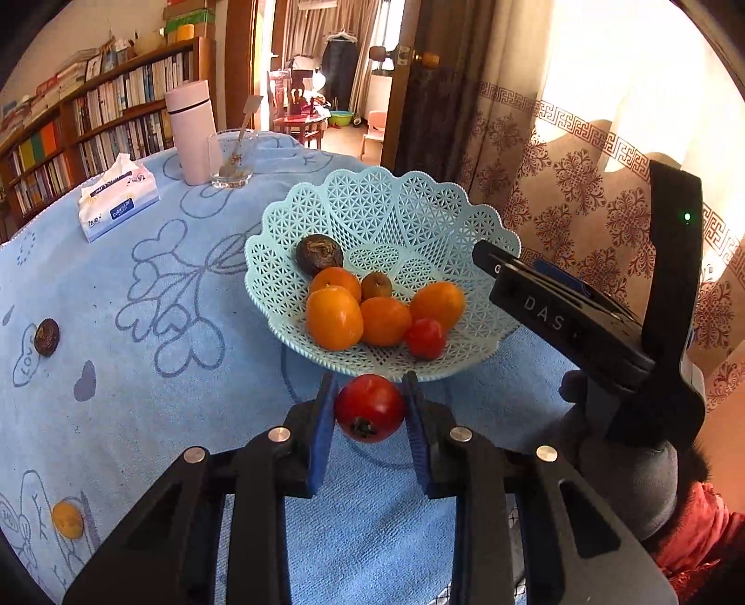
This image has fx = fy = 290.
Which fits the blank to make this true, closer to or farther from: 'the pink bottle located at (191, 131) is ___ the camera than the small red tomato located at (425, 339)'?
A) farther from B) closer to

A

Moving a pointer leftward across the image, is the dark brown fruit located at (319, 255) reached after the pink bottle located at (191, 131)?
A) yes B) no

B

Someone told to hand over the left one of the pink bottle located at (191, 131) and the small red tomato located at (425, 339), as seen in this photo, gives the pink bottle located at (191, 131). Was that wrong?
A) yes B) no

B

